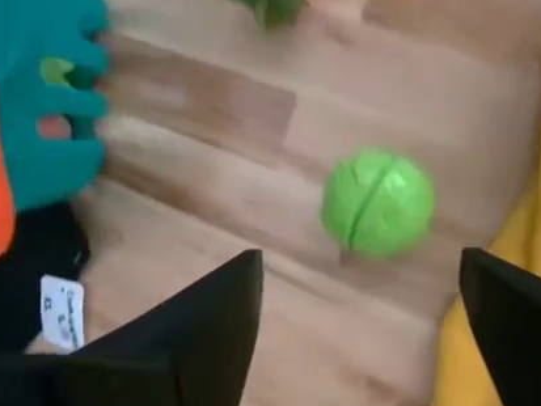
right or left: gripper position relative to the green ball in the photo? Left.
Suppose the gripper extends 2 inches forward. Do the fingertips end up beyond the point level with the green ball? Reply YES or NO. NO.
